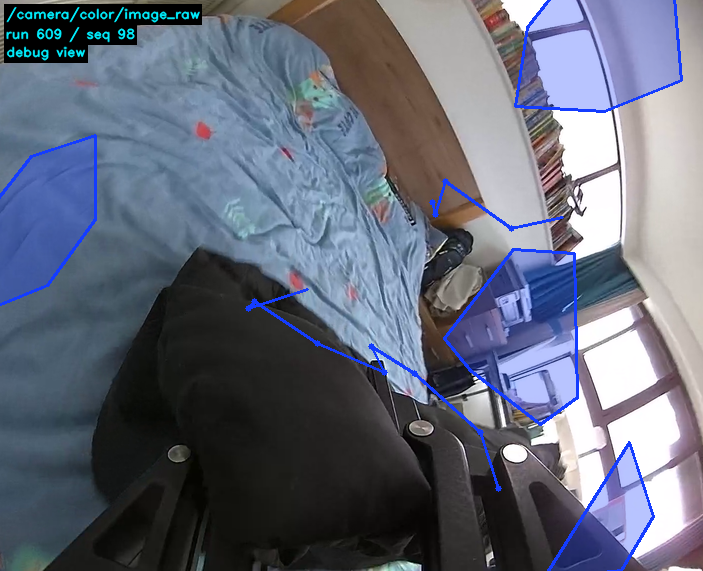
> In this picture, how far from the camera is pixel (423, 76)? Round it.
4 feet
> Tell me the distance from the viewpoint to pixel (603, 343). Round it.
7 feet
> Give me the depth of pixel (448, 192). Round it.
6 feet
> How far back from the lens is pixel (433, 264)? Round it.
6 feet
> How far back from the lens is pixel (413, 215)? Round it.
5 feet
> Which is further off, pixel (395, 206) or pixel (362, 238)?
Pixel (395, 206)
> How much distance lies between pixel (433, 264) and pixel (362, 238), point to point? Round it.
3 feet
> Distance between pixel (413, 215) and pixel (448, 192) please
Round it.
1 foot
